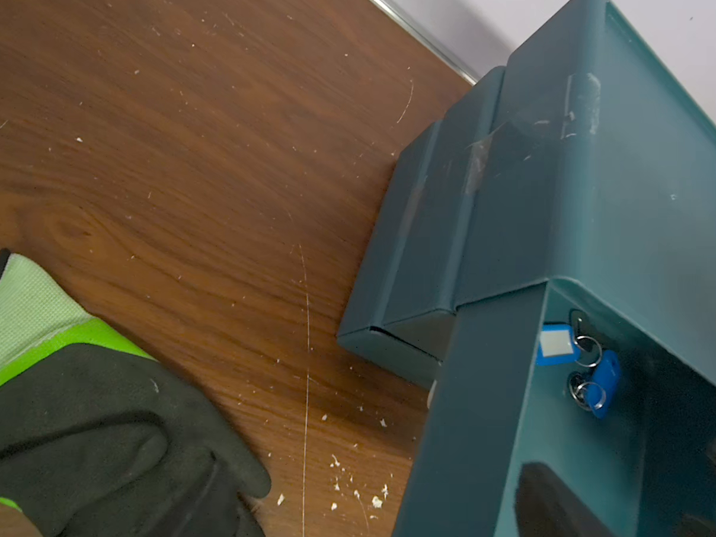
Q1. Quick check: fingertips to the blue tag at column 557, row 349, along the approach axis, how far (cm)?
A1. 13.2 centimeters

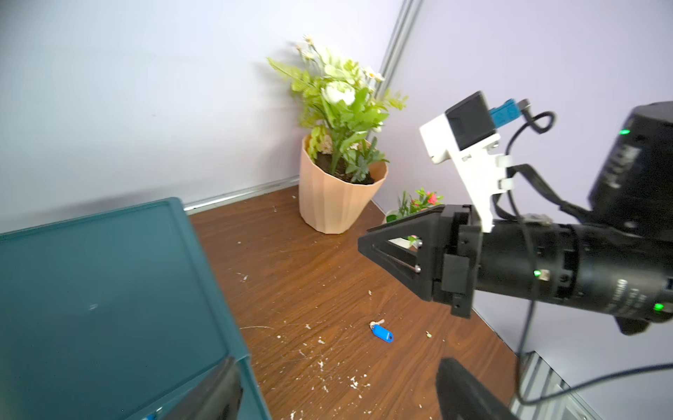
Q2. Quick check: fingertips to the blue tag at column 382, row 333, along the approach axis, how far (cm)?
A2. 28.6 centimeters

